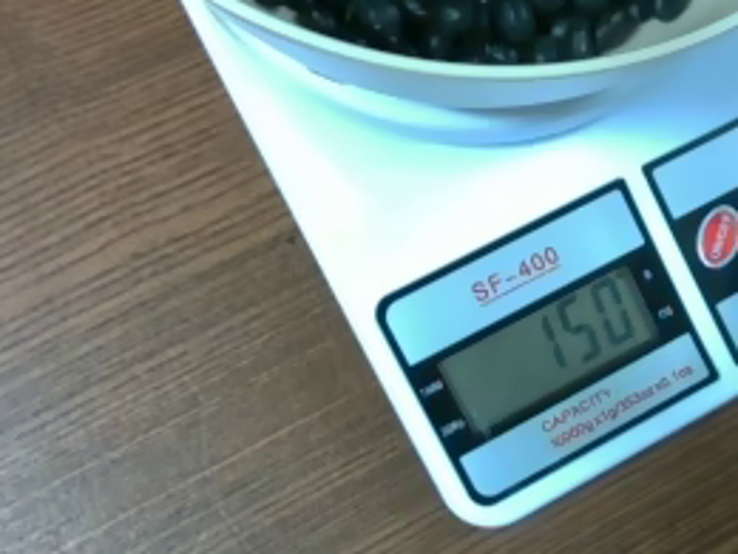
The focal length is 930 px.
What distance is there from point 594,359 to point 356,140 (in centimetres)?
7.7

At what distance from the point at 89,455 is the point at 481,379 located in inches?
3.86

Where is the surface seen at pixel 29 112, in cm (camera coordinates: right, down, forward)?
(-8.2, -4.1, 25.5)

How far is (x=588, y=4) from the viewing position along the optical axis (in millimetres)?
193

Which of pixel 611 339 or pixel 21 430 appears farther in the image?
pixel 21 430

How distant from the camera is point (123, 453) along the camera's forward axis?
0.243m

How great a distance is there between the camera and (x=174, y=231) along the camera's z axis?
0.816 feet

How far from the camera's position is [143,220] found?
0.819 feet

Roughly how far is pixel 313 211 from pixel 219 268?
0.036m

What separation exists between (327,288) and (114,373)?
0.055 metres

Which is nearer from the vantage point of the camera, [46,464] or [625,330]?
[625,330]

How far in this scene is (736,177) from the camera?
21.8cm

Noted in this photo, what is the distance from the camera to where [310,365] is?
0.242 m

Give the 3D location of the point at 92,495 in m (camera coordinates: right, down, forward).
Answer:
(-0.065, 0.053, 0.242)

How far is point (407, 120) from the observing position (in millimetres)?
215

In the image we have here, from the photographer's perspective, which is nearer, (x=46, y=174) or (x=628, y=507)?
(x=628, y=507)

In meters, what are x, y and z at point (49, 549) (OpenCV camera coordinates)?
(-0.075, 0.066, 0.241)

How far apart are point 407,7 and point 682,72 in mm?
72

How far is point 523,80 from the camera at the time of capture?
0.459 feet

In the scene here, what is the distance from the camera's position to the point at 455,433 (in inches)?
8.62

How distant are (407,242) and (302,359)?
0.044 meters
